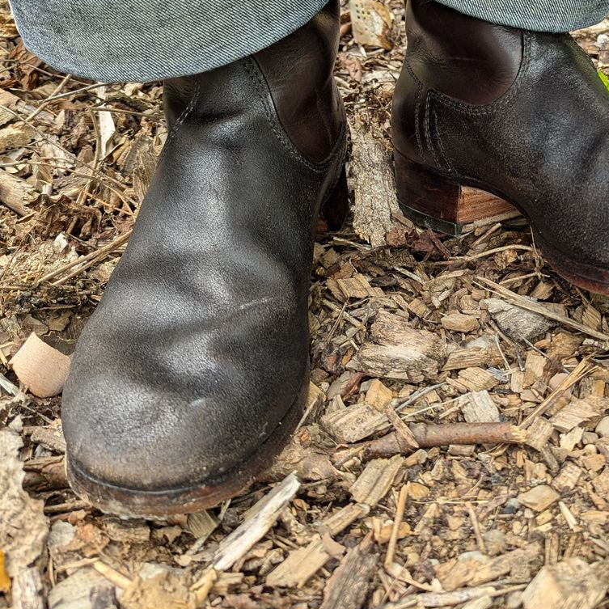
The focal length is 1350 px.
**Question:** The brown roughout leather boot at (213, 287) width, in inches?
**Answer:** Maybe 4 inches.

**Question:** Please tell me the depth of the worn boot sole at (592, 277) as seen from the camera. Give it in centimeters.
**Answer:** Estimated at 82 centimeters.

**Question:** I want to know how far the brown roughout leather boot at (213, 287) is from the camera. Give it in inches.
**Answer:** I'd say 30 inches.

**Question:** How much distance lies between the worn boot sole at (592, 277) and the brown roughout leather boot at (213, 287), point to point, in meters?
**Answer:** About 0.22 meters, straight-line.

